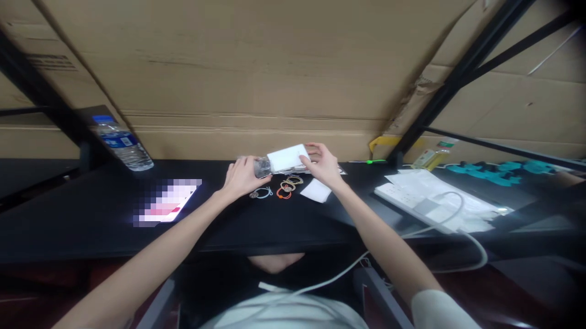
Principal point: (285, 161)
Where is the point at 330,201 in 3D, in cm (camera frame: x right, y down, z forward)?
(12.7, 14.7, 39.3)

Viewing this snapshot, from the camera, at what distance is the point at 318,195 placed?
40.7cm

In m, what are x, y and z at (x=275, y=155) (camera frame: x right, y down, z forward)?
(-0.027, -0.021, 0.390)

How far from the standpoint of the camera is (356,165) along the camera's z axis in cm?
64.2

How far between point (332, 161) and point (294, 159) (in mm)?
101

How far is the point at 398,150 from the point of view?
599mm

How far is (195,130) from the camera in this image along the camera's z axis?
513 millimetres

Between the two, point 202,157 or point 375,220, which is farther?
point 202,157

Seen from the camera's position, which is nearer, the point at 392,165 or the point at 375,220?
the point at 375,220

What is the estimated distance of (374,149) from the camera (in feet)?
1.988

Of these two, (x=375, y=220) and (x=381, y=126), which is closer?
(x=375, y=220)

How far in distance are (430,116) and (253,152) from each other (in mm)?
647

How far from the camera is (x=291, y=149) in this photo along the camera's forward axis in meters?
0.381

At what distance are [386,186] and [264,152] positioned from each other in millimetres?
444

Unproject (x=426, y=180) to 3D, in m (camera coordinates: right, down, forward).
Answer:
(0.491, 0.090, 0.491)

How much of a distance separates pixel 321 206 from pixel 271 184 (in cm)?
16.9

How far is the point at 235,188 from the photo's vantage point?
0.330 metres

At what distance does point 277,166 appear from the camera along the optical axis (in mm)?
392

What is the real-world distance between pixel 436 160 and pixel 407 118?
281 mm

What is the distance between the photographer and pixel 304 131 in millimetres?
529

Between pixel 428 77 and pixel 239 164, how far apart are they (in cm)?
64.3
